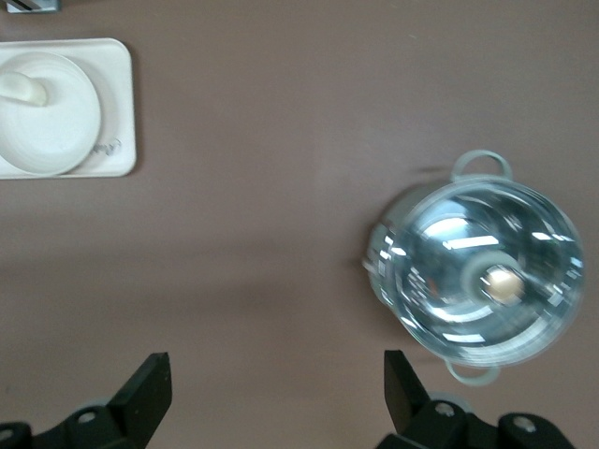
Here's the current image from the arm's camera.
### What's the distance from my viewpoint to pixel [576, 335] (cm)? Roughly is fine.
58

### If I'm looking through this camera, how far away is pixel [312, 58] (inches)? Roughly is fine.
22

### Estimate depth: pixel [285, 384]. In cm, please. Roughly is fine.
62

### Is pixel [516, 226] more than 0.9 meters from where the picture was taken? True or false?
false

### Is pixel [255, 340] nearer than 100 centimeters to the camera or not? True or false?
true

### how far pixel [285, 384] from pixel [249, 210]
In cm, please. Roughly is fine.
31

